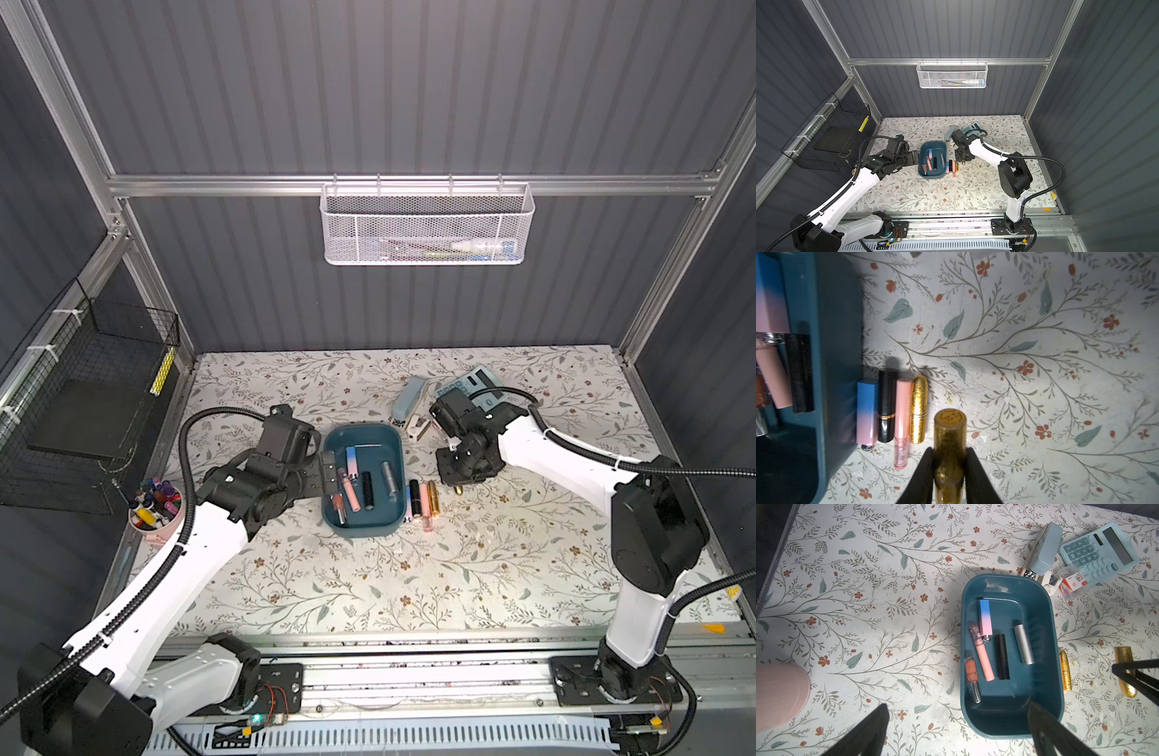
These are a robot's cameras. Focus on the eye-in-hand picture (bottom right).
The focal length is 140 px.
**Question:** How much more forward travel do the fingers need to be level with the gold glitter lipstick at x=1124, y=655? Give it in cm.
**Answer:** 10.9

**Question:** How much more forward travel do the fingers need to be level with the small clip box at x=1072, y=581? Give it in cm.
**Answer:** 27.0

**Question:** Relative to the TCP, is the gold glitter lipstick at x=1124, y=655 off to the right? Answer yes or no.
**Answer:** yes

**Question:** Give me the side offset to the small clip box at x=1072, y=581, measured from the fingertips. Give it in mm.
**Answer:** right 262

